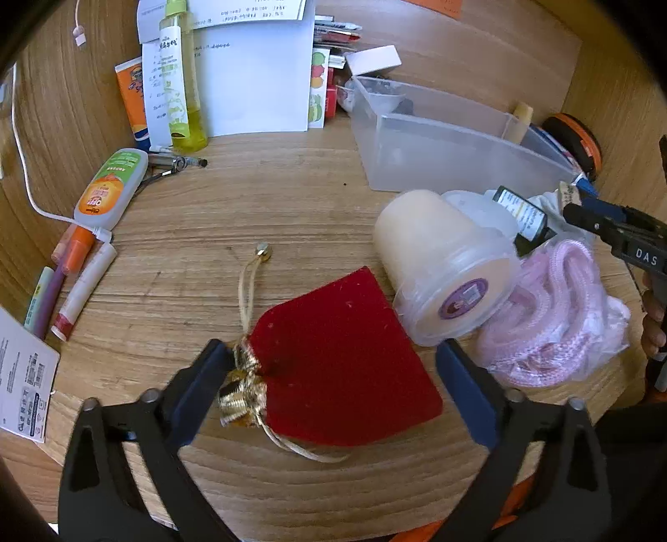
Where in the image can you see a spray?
[111,188]

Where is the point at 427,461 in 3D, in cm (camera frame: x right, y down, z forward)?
(4.5, 9.3, 9.2)

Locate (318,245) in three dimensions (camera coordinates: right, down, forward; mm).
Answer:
(-10, -16, 171)

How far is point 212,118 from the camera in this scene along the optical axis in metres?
0.25

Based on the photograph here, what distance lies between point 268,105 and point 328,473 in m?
0.34

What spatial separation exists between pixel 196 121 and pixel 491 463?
34.3 centimetres

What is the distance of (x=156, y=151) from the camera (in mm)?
233

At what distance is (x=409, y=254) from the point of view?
111mm

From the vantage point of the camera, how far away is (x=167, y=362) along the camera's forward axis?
11.1cm

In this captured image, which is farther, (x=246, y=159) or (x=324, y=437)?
(x=246, y=159)

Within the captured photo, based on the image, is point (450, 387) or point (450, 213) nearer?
point (450, 387)

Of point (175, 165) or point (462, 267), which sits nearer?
point (462, 267)

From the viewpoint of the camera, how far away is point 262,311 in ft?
0.45

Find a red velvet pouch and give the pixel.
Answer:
(342,359)

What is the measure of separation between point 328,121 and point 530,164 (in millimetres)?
260

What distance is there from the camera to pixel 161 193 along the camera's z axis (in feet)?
0.64

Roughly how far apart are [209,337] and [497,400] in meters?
0.14

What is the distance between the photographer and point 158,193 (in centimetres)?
19.5

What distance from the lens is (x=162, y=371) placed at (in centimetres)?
10.7

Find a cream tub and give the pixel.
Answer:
(442, 263)
